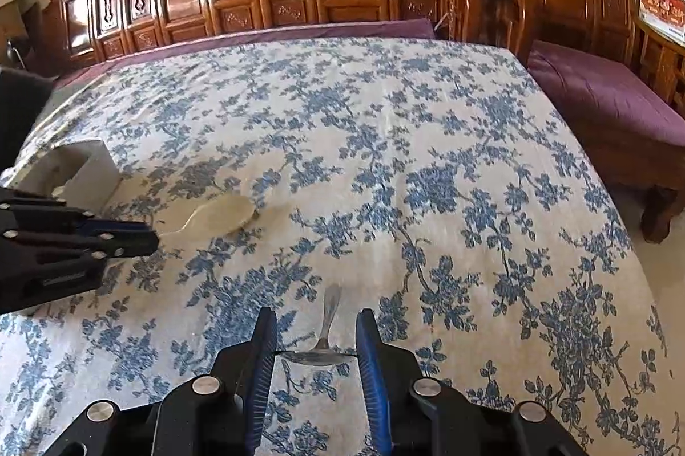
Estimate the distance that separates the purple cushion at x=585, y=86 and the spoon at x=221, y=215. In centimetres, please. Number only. 87.5
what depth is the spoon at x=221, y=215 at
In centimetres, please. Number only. 30.1
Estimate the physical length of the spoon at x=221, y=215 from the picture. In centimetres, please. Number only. 7.8
